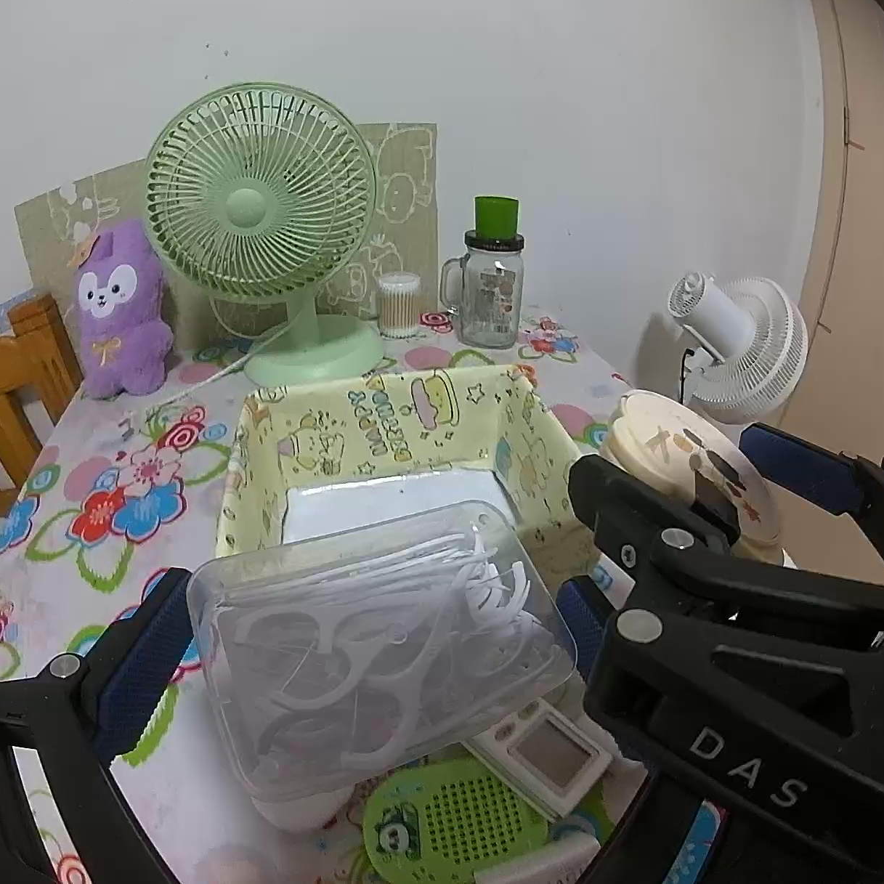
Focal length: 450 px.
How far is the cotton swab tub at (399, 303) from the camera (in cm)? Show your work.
Physical span: about 8.8 cm
Edge pixels: (398, 272), (398, 338)
Apparent span = 338 - 272 = 66 px
Depth = focal length * physical span / apparent span = 450 * 8.8 / 66 = 60.0 cm
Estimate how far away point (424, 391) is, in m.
0.319
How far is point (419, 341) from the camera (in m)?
0.570
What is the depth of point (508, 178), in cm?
55.2
